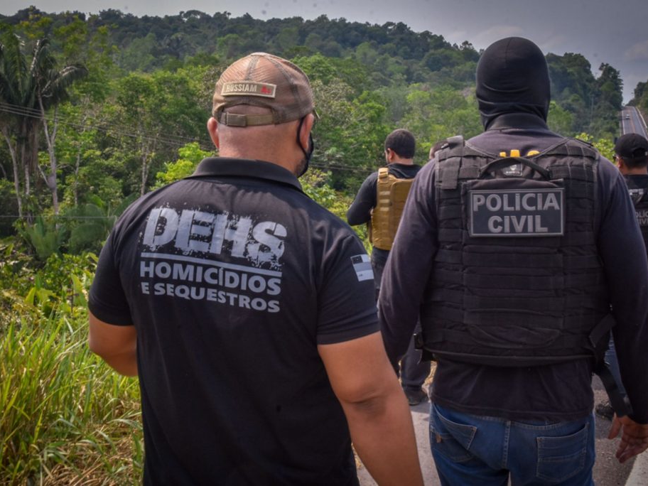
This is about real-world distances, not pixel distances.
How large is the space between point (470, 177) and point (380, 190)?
8.65 ft

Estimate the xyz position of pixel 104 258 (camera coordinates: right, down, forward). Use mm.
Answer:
(-605, 42, 1700)

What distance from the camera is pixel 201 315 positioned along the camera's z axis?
152 centimetres

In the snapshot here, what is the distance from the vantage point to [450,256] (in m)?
2.02

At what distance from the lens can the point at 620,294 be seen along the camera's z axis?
1.91 metres

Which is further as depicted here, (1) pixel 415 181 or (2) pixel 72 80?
(2) pixel 72 80

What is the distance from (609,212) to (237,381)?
48.8 inches

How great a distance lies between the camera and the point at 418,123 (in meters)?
72.1

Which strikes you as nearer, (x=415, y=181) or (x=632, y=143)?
(x=415, y=181)

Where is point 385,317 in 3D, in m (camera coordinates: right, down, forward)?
(0.21, 0.26, 2.14)

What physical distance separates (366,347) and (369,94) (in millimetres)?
62694

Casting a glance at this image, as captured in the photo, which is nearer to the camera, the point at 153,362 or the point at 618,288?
the point at 153,362

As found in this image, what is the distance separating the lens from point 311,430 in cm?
154

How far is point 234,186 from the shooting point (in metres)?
1.57

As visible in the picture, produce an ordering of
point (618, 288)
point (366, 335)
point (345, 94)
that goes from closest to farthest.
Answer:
1. point (366, 335)
2. point (618, 288)
3. point (345, 94)

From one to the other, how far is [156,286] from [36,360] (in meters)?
1.92

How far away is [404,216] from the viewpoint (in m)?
2.13

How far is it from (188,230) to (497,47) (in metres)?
1.31

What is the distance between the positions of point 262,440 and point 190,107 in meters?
51.6

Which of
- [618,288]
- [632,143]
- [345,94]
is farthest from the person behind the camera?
[345,94]

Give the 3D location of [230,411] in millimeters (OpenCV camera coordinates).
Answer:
(-228, 410, 1514)

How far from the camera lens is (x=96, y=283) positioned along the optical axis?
1.72 metres

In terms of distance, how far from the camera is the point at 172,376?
1570 millimetres
